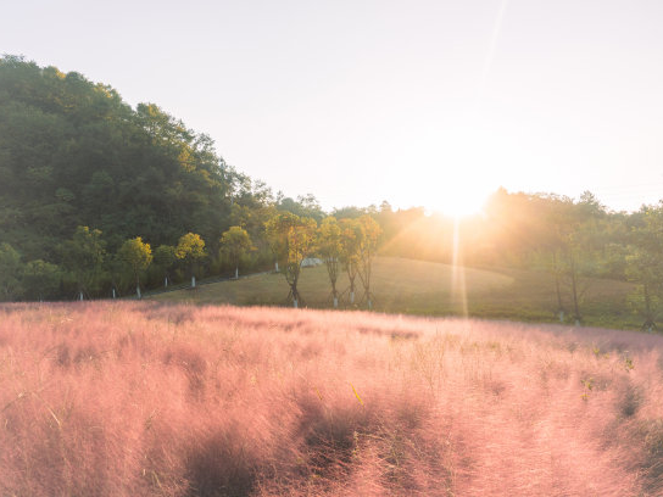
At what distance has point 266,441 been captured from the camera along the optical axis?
2425 millimetres

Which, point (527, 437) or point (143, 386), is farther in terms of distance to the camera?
point (143, 386)

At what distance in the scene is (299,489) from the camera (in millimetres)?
2084

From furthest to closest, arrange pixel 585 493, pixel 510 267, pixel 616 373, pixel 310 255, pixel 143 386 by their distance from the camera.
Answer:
pixel 510 267 > pixel 310 255 > pixel 616 373 > pixel 143 386 > pixel 585 493

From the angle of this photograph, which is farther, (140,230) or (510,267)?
(510,267)

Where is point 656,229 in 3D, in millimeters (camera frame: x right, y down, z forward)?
(19414, -1126, 18636)

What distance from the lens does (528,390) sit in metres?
3.81

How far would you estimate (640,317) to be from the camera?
80.9ft

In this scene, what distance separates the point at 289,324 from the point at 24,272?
32.5 meters

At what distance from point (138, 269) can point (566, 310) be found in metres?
41.4

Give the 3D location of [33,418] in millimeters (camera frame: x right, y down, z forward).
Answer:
(-2552, 1456, 2621)

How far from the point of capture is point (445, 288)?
33.6 metres

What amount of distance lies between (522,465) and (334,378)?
71.7 inches

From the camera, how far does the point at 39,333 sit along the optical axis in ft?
19.5

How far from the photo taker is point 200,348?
506 centimetres

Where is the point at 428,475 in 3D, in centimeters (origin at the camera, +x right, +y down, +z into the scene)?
(67, 158, 215)

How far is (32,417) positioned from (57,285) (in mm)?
37000

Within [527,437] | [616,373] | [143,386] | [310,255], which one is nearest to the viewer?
[527,437]

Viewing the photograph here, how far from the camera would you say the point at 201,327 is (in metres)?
7.29

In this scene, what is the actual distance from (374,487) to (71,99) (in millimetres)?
75640

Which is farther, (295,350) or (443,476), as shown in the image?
(295,350)

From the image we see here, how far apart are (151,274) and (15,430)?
42906 mm

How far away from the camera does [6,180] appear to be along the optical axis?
41.8 metres
